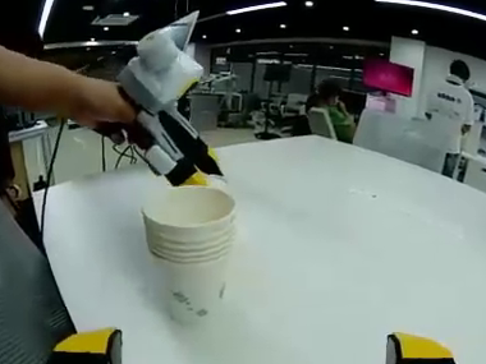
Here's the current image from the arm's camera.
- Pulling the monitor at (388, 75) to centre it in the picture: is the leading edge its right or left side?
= left
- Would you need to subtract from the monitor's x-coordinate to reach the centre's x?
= yes
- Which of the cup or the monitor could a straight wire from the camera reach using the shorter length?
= the cup
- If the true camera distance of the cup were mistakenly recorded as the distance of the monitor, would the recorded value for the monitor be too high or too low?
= too low
